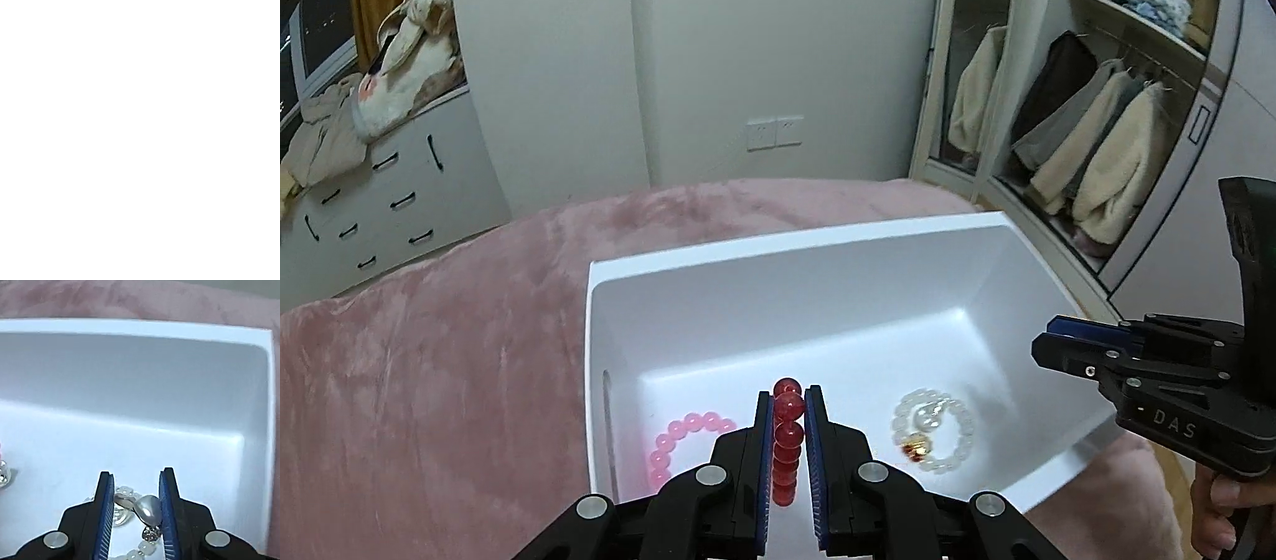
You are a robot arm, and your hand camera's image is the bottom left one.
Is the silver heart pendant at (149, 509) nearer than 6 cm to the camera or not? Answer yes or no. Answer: no
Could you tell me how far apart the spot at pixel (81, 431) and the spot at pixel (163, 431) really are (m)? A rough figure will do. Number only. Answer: 0.07
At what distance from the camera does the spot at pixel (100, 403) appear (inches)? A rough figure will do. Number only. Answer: 10
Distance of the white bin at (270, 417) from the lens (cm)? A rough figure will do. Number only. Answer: 14
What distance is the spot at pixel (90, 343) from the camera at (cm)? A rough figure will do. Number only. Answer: 21
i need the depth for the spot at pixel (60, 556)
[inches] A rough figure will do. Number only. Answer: 3
